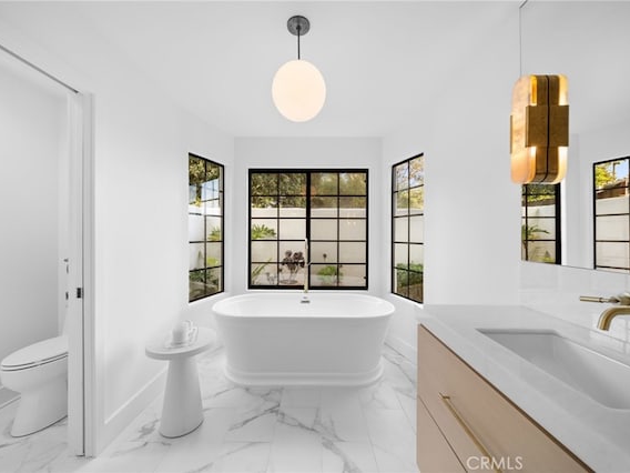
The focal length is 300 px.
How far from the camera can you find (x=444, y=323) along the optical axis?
1.20 metres

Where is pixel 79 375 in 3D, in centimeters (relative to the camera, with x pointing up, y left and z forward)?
(-80, 136, 173)

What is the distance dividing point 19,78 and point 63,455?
8.83 ft

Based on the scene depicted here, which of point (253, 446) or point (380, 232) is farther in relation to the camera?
point (380, 232)

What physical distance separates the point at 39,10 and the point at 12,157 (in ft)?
4.49

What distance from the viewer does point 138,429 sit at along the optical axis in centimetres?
196

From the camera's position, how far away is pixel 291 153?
3.72m

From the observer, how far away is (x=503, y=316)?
1.34 metres

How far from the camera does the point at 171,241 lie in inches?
105

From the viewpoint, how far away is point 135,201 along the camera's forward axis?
7.05ft

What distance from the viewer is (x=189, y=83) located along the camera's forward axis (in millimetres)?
2416

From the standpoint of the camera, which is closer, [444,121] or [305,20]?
[305,20]

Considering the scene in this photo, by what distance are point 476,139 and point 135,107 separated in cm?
240

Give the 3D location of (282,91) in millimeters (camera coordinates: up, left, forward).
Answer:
(770, 174, 1593)

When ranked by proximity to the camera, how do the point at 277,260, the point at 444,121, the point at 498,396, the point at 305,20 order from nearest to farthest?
the point at 498,396
the point at 305,20
the point at 444,121
the point at 277,260

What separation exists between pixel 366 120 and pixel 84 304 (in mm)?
2830

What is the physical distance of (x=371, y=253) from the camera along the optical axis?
145 inches

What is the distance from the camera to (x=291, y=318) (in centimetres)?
243

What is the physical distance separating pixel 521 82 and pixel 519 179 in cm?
47

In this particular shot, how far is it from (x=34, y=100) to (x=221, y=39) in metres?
1.79

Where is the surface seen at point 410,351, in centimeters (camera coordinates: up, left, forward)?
(-111, -93, 290)

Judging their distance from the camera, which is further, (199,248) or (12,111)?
(199,248)

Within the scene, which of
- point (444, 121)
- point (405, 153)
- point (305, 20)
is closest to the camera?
point (305, 20)
